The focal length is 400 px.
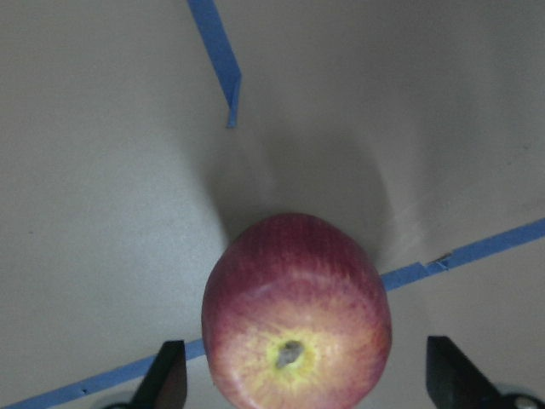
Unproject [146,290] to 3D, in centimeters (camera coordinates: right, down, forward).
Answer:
(-6.3, 4.2, 19.5)

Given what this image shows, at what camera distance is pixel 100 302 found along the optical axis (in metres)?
0.196

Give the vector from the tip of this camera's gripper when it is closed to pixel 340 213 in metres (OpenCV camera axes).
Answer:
(0.019, -0.053, 0.025)

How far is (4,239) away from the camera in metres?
0.185

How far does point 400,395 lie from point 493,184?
12.5cm

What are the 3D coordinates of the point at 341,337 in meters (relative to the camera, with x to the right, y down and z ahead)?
(0.022, 0.044, 0.131)

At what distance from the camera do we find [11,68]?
0.530ft

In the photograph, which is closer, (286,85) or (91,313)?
(286,85)

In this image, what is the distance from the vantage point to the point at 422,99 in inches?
6.67

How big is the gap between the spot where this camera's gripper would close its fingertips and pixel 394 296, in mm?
64

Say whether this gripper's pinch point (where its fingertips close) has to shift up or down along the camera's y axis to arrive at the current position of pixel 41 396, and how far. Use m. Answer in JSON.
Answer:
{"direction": "down", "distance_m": 0.047}

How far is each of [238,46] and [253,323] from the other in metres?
0.108

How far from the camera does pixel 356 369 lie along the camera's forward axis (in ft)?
0.438

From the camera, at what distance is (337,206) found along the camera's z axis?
184mm

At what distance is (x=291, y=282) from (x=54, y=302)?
0.437 feet

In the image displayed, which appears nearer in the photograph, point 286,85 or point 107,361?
point 286,85

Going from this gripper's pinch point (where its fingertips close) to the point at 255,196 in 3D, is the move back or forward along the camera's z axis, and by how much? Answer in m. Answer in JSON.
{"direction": "forward", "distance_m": 0.021}

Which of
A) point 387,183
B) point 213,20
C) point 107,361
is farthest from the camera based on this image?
point 107,361

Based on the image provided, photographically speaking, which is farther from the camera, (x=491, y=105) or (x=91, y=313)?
(x=91, y=313)

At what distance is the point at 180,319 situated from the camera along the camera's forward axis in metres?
0.201

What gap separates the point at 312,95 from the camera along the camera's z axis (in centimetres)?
16.8

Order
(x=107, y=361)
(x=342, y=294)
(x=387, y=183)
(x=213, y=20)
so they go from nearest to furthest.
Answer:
(x=342, y=294) → (x=213, y=20) → (x=387, y=183) → (x=107, y=361)

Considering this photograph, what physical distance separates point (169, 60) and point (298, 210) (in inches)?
3.34

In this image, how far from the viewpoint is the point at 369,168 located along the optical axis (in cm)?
17.8

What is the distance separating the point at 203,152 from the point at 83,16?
0.071 m

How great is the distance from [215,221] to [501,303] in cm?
15.1

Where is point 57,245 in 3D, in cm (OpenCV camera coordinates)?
(-10.2, 1.9, 18.6)
